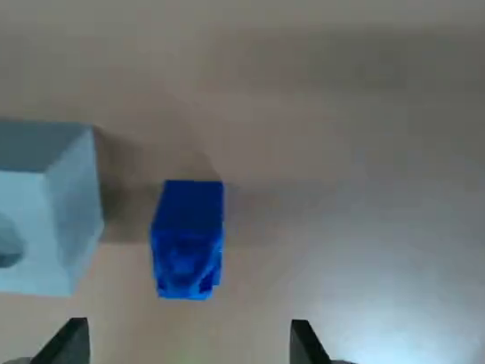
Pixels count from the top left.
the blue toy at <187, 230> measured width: 4.4 centimetres
